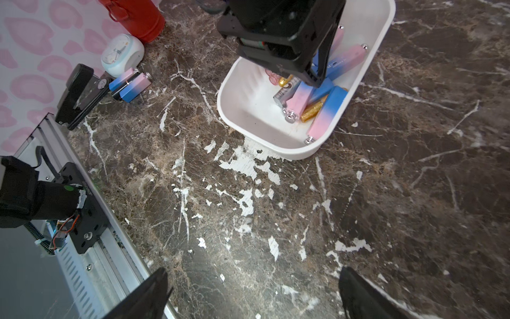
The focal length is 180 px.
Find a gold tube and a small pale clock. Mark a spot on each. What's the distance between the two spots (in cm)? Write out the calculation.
Gold tube: at (314, 108), depth ≈ 26.2 cm
Small pale clock: at (123, 53), depth ≈ 41.3 cm
Offset across the image ≈ 42.0 cm
Depth offset = 41.3 - 26.2 = 15.1 cm
Distance = √(offset across the image² + depth offset²) = √(42.0² + 15.1²) = 44.6 cm
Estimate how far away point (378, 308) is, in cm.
6.5
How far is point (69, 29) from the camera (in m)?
0.46
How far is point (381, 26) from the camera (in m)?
0.24
